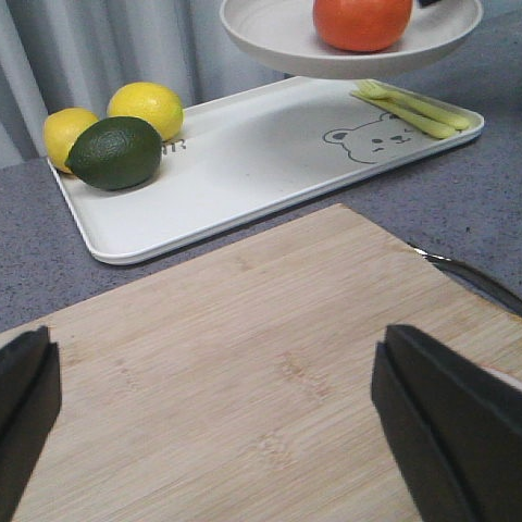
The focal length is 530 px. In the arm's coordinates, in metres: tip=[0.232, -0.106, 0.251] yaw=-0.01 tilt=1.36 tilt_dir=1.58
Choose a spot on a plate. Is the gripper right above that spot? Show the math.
Plate: at (272, 29)
Where the gripper would land: below the picture
Gap right in the picture: about 0.053 m
Gap up in the picture: about 0.403 m
Picture right, in the arm's axes = (cos(yaw), sin(yaw)) = (cos(-0.01), sin(-0.01)) = (1.000, -0.010)
Picture up, in the arm's axes = (-sin(yaw), cos(yaw)) = (0.010, 1.000)
Move = gap right * picture right + gap up * picture up = 0.053 * (1.000, -0.010) + 0.403 * (0.010, 1.000) = (0.057, 0.402) m
New position = tip + move = (0.232, -0.106) + (0.057, 0.402) = (0.289, 0.296) m
Distance to move = sqrt(0.057^2 + 0.402^2) = 0.406 m
Lined up (within 0.02 m)? 0.406 >= 0.02, so no
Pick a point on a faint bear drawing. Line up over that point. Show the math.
Faint bear drawing: at (376, 141)
Where the gripper would land: below the picture
Gap right in the picture: about 0.148 m
Gap up in the picture: about 0.391 m
Picture right, in the arm's axes = (cos(yaw), sin(yaw)) = (cos(-0.01), sin(-0.01)) = (1.000, -0.010)
Picture up, in the arm's axes = (-sin(yaw), cos(yaw)) = (0.010, 1.000)
Move = gap right * picture right + gap up * picture up = 0.148 * (1.000, -0.010) + 0.391 * (0.010, 1.000) = (0.152, 0.390) m
New position = tip + move = (0.232, -0.106) + (0.152, 0.390) = (0.384, 0.284) m
Distance to move = sqrt(0.152^2 + 0.390^2) = 0.419 m
Already lined up (within 0.02 m)? 0.419 >= 0.02, so no
